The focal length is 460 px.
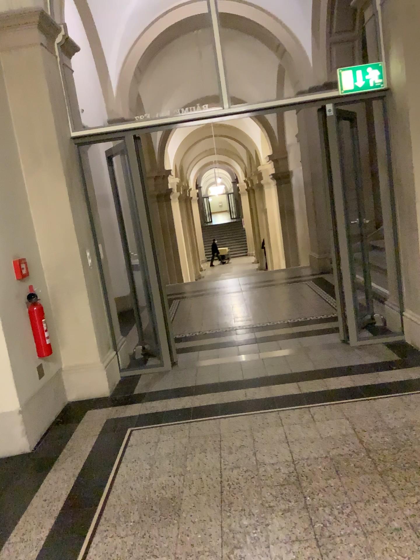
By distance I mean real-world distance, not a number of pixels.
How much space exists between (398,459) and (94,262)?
2.74 meters

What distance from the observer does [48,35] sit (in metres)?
3.53

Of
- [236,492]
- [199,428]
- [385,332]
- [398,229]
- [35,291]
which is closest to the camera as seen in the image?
[236,492]

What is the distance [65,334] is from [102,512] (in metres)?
1.81

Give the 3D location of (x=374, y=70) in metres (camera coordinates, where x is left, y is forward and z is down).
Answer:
(-1.34, 3.78, -1.66)

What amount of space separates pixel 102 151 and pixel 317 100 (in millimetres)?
1979

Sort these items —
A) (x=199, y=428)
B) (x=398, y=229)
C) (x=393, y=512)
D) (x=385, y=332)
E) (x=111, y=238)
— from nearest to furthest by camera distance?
(x=393, y=512)
(x=199, y=428)
(x=398, y=229)
(x=385, y=332)
(x=111, y=238)

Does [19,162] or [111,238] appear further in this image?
[111,238]

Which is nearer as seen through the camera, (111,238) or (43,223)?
(43,223)

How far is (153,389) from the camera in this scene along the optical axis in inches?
152

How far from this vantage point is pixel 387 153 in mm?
4055

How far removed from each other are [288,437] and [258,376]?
3.41ft

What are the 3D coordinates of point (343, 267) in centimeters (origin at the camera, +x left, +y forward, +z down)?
(-118, 407, -6)

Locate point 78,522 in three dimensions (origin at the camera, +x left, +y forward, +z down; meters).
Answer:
(0.64, 2.27, 1.22)

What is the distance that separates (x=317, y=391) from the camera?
3342 mm

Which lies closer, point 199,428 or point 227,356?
point 199,428

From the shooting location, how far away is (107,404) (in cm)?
366

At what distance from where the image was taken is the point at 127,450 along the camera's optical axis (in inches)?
114

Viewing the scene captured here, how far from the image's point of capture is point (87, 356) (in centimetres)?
387

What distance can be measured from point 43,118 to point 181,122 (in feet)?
3.62

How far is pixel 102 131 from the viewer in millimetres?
3926

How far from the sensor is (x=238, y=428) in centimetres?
298

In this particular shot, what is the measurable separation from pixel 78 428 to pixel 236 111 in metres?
2.79
